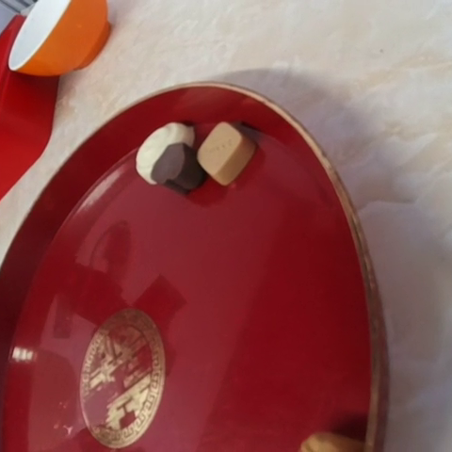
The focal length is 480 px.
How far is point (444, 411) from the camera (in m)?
0.14
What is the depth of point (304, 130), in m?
0.17
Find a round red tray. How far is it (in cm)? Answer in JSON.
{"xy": [159, 319], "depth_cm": 22.5}
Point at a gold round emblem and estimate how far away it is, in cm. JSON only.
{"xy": [123, 364], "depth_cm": 22.9}
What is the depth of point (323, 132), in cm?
20.6
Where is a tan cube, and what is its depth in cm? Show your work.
Position in the image: (226, 151)
Endpoints: (208, 173), (241, 133)
Apparent size = √((241 - 208)² + (173 - 133)²) = 52 px
Real size ≈ 2.4 cm
Depth = focal length × real size / apparent size = 480 × 2.4 / 52 = 22.2 cm
